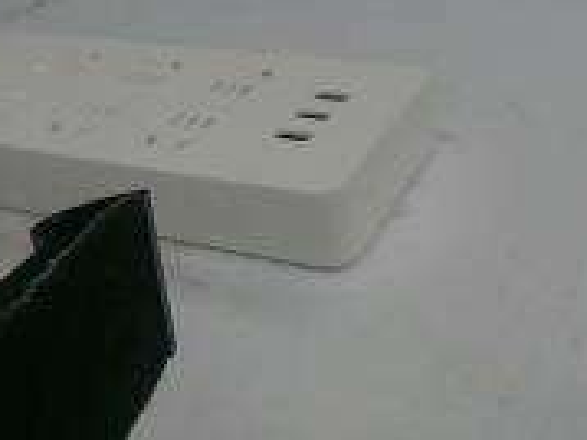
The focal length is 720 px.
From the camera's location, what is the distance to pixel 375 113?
243mm

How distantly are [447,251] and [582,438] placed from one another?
0.080 m

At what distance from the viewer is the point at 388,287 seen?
21.5 centimetres

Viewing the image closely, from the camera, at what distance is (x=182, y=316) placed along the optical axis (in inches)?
8.76

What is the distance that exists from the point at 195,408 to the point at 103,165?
0.095m

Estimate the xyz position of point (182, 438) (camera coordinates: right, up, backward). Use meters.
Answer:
(-0.027, -0.055, -0.184)

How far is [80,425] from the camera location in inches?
3.12

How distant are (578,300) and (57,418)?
0.159m

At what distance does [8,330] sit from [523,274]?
6.59 inches

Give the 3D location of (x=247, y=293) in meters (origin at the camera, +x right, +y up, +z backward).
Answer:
(-0.013, -0.023, -0.225)

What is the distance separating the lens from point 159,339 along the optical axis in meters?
0.097

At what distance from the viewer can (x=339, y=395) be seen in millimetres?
185

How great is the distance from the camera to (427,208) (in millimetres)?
244

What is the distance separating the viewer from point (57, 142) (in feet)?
0.863

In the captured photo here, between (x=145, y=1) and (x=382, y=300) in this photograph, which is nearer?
(x=382, y=300)

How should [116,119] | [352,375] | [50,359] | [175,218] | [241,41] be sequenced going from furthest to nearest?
[241,41], [116,119], [175,218], [352,375], [50,359]

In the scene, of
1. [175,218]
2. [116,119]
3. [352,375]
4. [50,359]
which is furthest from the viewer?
[116,119]

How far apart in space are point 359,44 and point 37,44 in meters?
0.147

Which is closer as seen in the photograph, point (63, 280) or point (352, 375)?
point (63, 280)

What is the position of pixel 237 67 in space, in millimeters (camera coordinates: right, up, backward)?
(-20, 59, -291)

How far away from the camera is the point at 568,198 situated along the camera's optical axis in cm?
23.4

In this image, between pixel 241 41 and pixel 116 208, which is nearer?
pixel 116 208
